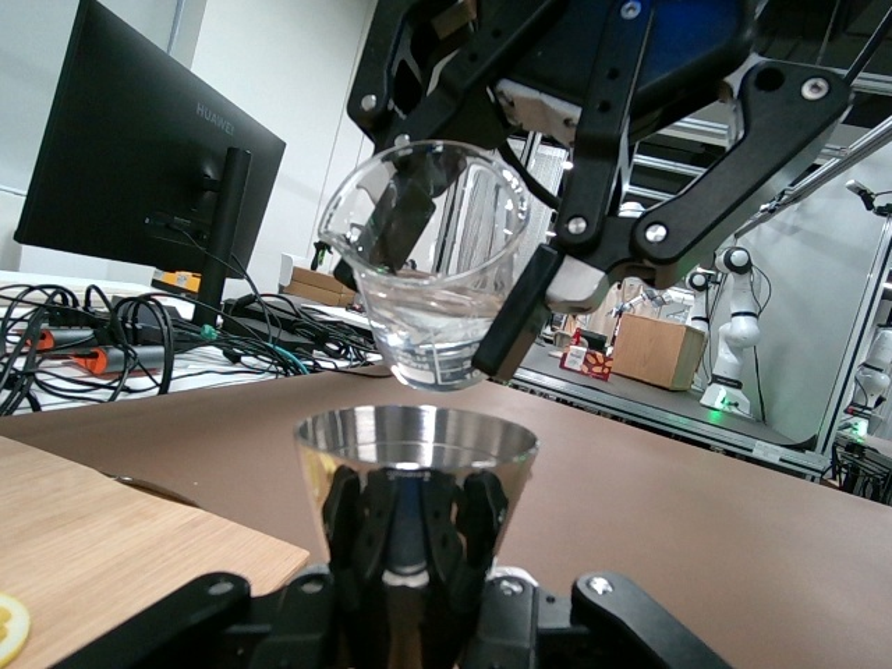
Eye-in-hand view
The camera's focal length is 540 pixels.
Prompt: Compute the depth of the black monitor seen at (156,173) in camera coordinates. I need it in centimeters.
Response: 82.9 cm

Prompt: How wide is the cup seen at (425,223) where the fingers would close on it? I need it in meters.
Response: 0.056 m

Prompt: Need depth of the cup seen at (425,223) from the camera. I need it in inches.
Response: 6.5 in

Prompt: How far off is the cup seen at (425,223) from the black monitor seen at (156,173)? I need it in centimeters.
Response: 83.1 cm

